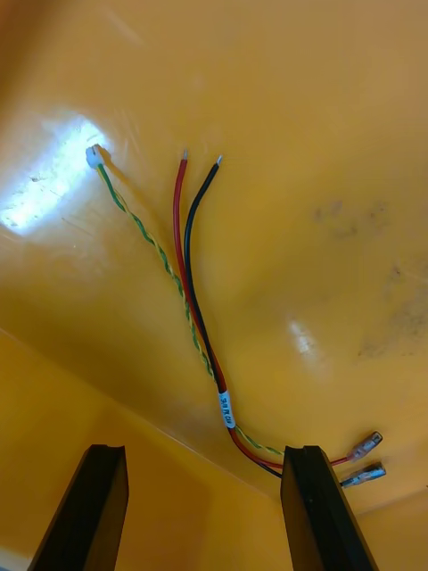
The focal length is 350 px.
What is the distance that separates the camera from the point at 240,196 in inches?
4.30

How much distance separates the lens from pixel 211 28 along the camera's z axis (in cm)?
8.7

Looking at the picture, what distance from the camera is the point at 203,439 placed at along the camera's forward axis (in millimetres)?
176

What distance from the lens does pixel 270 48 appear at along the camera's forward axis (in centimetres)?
8.8

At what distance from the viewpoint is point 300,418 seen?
163 millimetres

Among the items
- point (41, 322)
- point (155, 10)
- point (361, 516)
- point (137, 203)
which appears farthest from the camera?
point (361, 516)

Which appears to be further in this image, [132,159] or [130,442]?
[130,442]

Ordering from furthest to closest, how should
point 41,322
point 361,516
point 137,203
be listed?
1. point 361,516
2. point 41,322
3. point 137,203

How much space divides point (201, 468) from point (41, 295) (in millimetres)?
121

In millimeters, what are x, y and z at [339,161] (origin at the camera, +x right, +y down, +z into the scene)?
(38, -36, 101)

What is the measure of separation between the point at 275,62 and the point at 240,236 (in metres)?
0.05

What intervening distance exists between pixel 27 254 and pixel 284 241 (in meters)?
0.09

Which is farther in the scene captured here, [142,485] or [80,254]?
[142,485]

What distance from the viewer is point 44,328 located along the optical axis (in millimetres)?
145

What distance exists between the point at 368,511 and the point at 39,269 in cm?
21.8

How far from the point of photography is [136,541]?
0.455ft

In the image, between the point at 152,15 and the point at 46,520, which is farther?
the point at 46,520

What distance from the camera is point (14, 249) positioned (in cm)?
12.5

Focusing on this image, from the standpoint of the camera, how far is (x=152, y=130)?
0.10m

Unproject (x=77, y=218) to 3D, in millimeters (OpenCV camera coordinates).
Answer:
(-43, -22, 117)

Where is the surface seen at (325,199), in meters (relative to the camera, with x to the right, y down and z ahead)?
(0.037, -0.026, 0.107)

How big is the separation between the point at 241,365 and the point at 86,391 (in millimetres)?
73

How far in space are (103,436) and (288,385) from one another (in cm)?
8.5
